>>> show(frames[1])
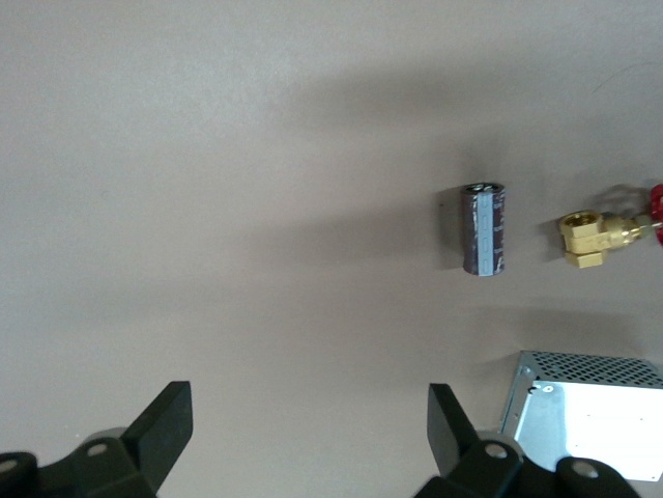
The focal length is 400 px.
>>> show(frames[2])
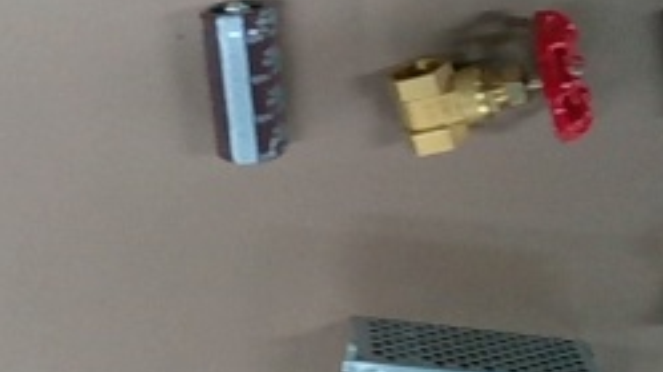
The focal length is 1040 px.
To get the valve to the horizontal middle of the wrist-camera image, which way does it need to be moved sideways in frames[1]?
Left

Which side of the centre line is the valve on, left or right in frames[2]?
Right

